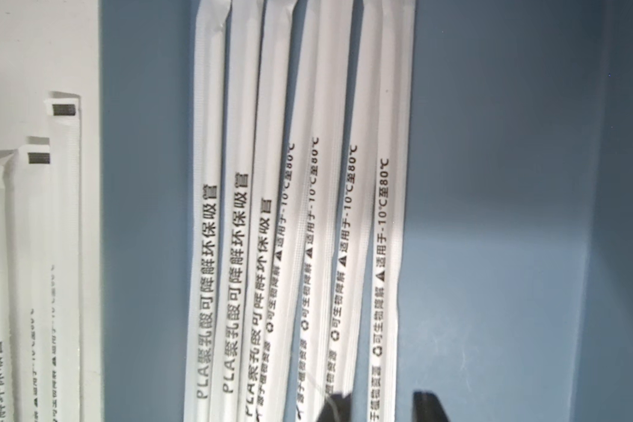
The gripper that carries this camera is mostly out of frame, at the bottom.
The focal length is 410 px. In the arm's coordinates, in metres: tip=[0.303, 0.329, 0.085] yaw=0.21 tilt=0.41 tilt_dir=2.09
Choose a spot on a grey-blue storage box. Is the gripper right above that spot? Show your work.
Grey-blue storage box: pixel (543, 202)
Spot straight below the gripper: (394, 305)
Error right in the image: about 0.058 m
Error up in the image: about 0.041 m
Image right, in the arm's axes = (cos(yaw), sin(yaw)) = (cos(0.21), sin(0.21)) = (0.978, 0.208)
Image up, in the arm's axes = (-sin(yaw), cos(yaw)) = (-0.208, 0.978)
Move = error right * image right + error up * image up = 0.058 * (0.978, 0.208) + 0.041 * (-0.208, 0.978) = (0.048, 0.052) m
Target = tip + move = (0.303, 0.329) + (0.048, 0.052) = (0.351, 0.381) m
Distance to move = sqrt(0.048^2 + 0.052^2) = 0.071 m
Lined up (within 0.02 m)? 0.071 >= 0.02, so no
